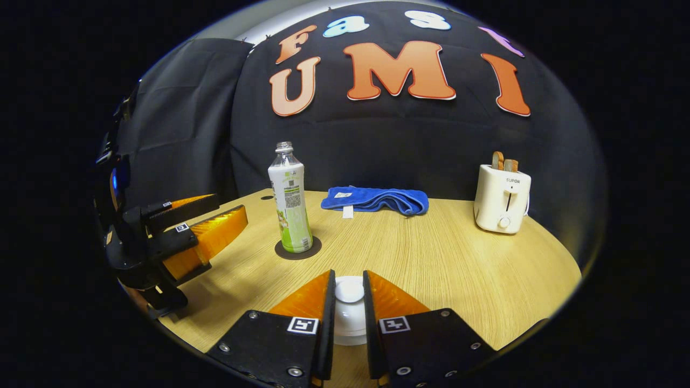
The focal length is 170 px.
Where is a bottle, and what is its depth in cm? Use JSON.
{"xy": [286, 170], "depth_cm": 24.6}
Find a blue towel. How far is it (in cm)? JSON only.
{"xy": [408, 201], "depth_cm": 46.4}
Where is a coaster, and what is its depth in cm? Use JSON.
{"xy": [293, 256], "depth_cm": 29.2}
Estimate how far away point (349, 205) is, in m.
0.55
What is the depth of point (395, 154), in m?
0.55
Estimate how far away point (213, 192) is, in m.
0.67
